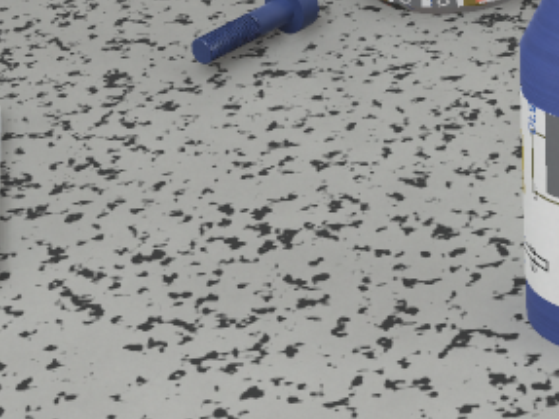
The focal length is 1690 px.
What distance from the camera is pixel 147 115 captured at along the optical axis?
69.5 cm

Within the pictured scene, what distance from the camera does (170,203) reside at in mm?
629

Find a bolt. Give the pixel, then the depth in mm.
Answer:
[279, 14], 742 mm

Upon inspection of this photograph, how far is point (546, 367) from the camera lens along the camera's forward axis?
515mm

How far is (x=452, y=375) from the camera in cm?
51.7
